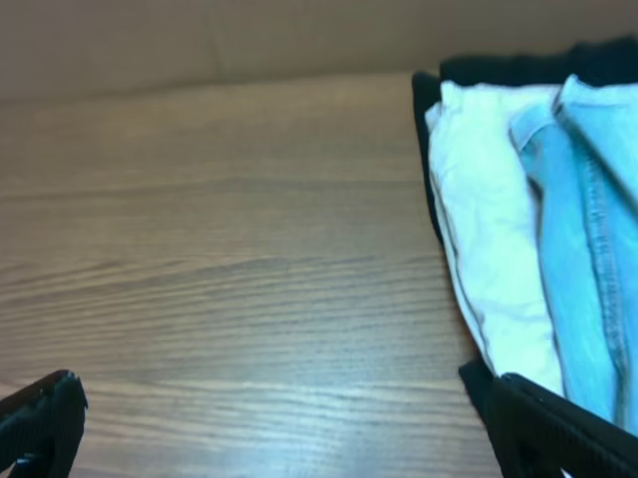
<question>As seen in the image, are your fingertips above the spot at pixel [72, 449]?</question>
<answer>Yes.</answer>
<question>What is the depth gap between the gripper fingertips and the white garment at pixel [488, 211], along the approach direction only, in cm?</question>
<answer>28.5 cm.</answer>
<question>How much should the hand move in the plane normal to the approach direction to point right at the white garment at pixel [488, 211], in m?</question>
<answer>You'd move 0.178 m to the right and 0.066 m down.</answer>
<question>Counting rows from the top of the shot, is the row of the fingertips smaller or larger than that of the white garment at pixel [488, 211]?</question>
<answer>The row number is larger for the fingertips.</answer>
